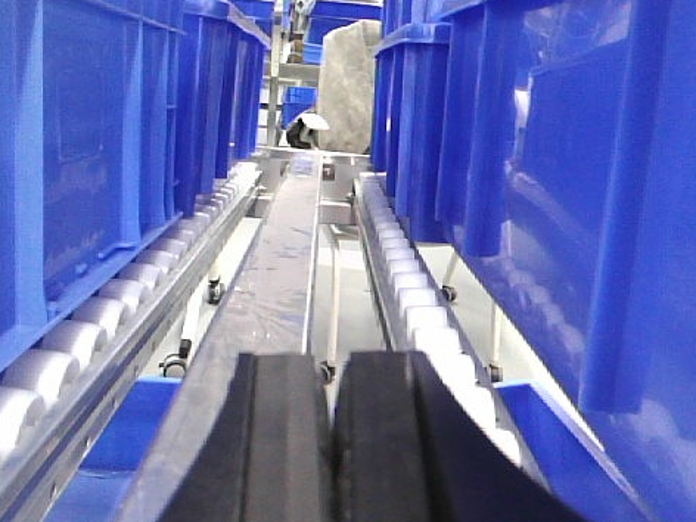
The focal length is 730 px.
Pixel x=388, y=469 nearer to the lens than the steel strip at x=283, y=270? Yep.
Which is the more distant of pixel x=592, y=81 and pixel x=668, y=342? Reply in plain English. Farther: pixel x=592, y=81
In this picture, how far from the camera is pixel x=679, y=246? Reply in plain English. Estimated at 20.9 cm.
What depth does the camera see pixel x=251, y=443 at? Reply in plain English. It's roughly 8.6 cm from the lens.
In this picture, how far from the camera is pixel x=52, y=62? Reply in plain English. 28.8 cm.
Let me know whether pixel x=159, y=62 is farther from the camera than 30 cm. Yep.
